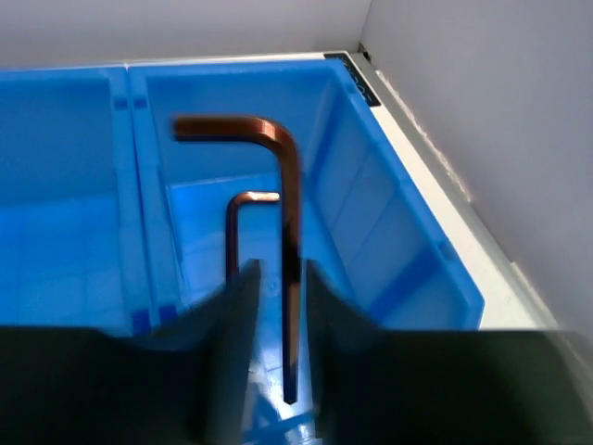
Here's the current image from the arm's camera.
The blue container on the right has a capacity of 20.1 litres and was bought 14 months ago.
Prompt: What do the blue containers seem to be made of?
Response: Smooth plastic

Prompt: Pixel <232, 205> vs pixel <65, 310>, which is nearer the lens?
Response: pixel <65, 310>

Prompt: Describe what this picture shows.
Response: A dark gripper holds a bent copper-brown rod above a blue bin with a similar bent rod inside, next to another blue bin.

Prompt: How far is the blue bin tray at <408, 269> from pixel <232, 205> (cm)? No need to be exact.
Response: About 16 centimetres, straight-line.

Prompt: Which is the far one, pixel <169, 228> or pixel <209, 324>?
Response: That's pixel <169, 228>.

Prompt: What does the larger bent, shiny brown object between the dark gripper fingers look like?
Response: It looks like an L-shaped hex key.

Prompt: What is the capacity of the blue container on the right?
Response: 20.1 litres

